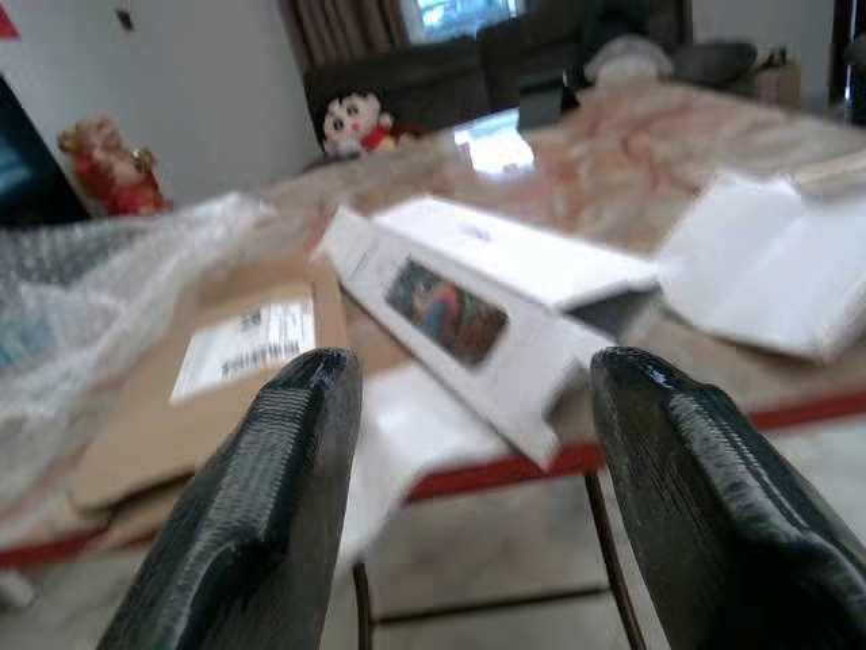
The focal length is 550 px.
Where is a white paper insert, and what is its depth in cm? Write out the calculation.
Pixel: (265, 337)
Endpoints: (181, 367), (313, 320)
Size in pixels = √((313 − 181)² + (367 − 320)²) = 140 px
Physical size ≈ 9.3 cm
Distance from the camera = focal length × physical size ÷ size in pixels = 550 × 9.3 ÷ 140 = 36.5 cm
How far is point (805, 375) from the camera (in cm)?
22.4
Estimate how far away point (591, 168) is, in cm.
55.2
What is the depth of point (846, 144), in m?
0.424
